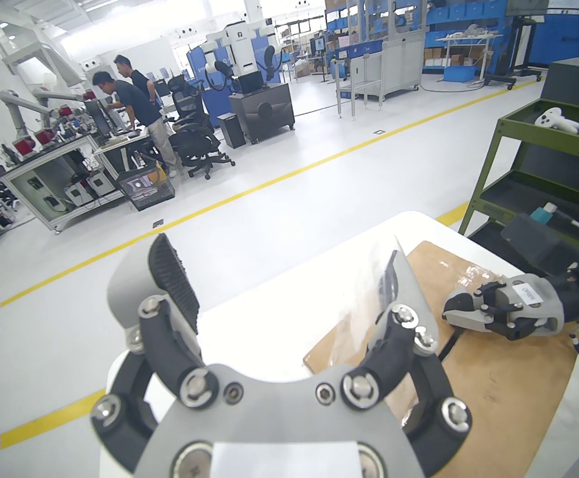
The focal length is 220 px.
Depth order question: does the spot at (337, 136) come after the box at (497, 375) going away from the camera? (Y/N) Y
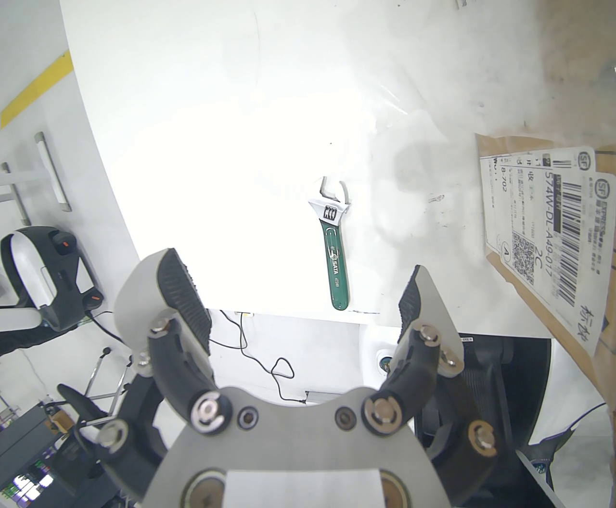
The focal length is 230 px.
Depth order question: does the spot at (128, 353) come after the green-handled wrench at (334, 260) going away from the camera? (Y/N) Y
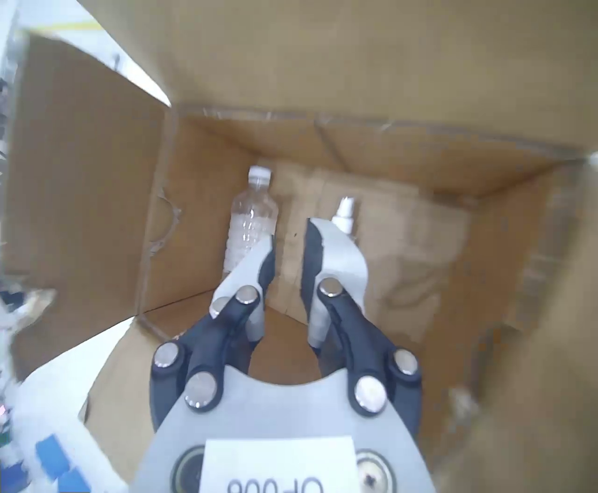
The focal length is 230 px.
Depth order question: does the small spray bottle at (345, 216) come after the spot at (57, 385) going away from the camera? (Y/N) N
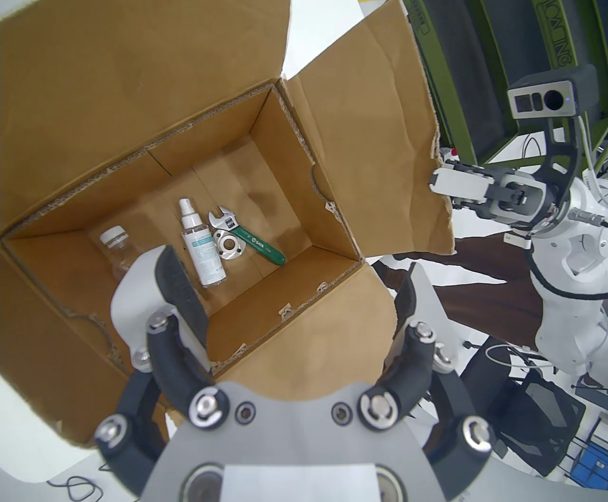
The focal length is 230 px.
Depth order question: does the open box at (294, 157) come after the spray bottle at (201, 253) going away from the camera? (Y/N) N
